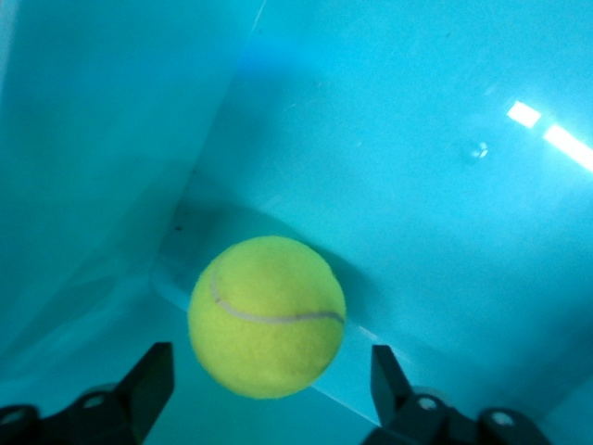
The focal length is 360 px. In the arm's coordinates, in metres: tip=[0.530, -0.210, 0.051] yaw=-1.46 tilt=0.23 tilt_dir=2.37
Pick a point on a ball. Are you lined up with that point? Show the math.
Ball: pixel (267, 316)
Where the gripper would land: (275, 354)
Offset right in the picture ~ 0.000 m
Offset up in the picture ~ 0.023 m
Picture right, in the arm's axes = (cos(yaw), sin(yaw)) = (cos(-1.46), sin(-1.46)) = (0.111, -0.994)
Picture up, in the arm's axes = (-sin(yaw), cos(yaw)) = (0.994, 0.111)
Move = offset right * picture right + offset up * picture up = 0.000 * (0.111, -0.994) + 0.023 * (0.994, 0.111) = (0.023, 0.003) m
New position = tip + move = (0.530, -0.210) + (0.023, 0.003) = (0.553, -0.207) m
Length of the move = sqrt(0.023**2 + 0.003**2) = 0.023 m
Lined up (within 0.02 m)? 0.023 >= 0.02, so no
